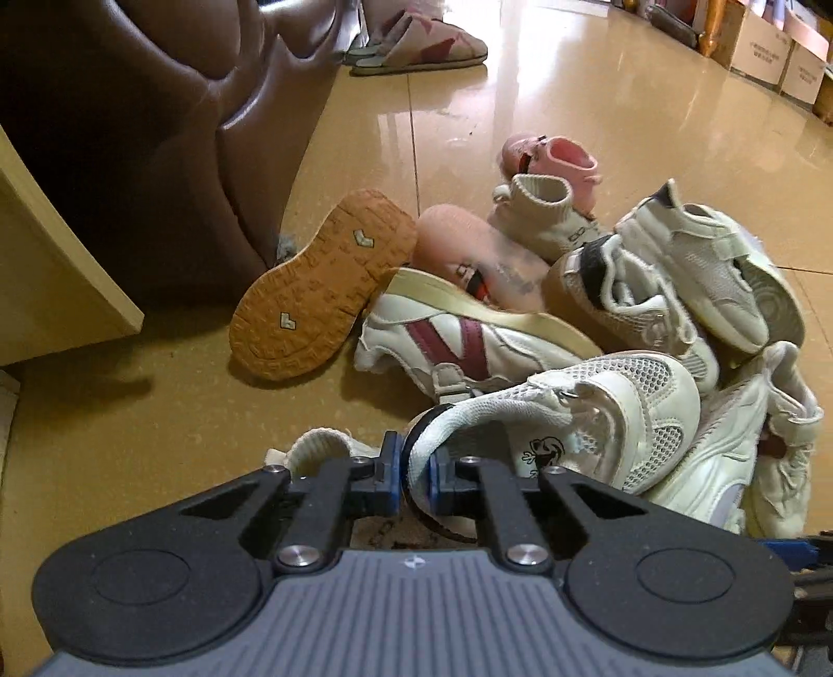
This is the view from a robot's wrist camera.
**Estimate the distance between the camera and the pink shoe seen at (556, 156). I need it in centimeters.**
32.6 centimeters.

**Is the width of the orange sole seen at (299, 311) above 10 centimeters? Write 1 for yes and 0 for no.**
0

